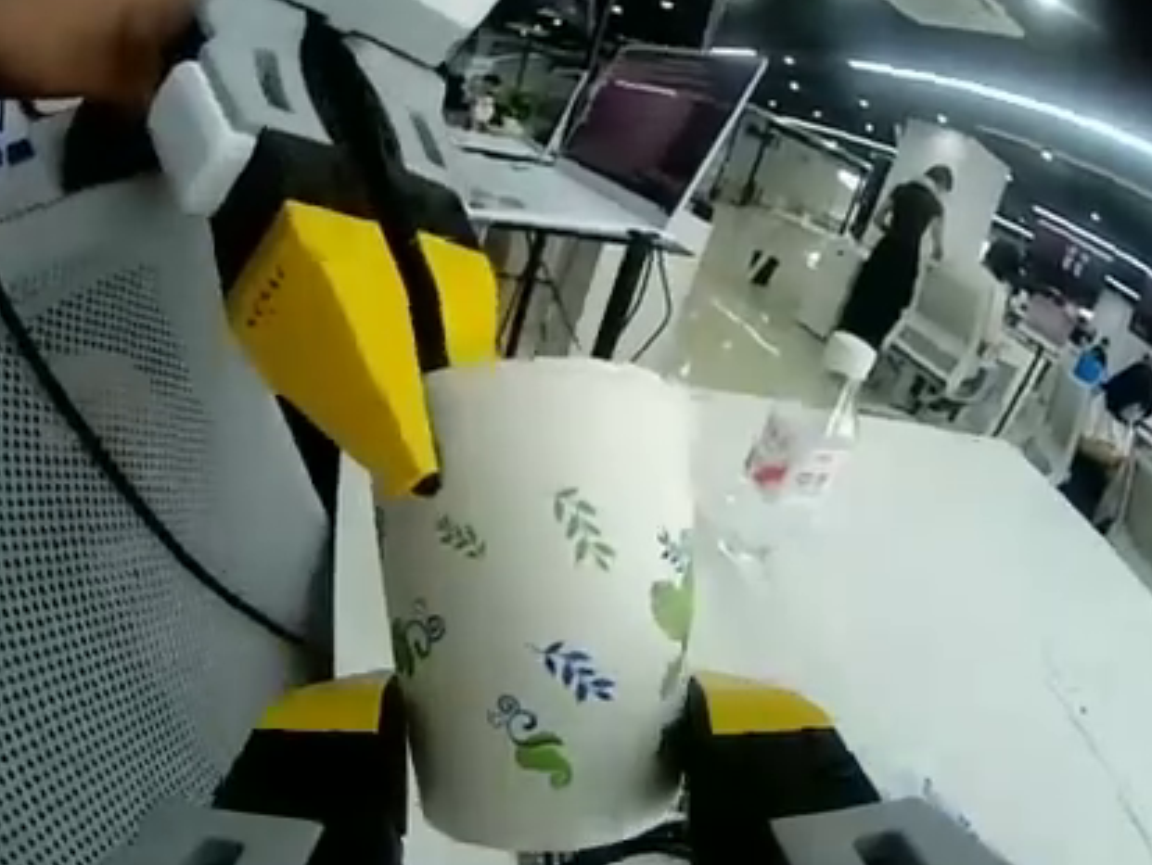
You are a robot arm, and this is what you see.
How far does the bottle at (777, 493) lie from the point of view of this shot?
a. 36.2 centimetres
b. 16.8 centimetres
a
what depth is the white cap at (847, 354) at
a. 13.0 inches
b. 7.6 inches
a
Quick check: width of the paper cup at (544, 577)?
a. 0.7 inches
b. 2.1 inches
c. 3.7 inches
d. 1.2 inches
b
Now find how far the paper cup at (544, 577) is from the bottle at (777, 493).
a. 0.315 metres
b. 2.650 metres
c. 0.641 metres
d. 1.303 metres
a
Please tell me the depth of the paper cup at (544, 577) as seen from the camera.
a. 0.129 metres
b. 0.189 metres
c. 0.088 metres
c
